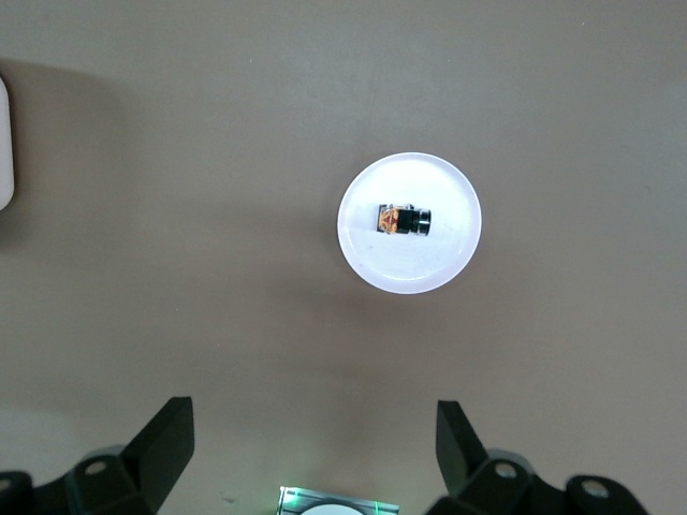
### How far in front of the end effector tip, along its axis, is the plate at (399, 263)? Measure in cm.
40.8 cm.

### Need to align with the plate at (399, 263): what's my horizontal and vertical correction? Measure in cm.
8.8 cm right / 0.7 cm up.

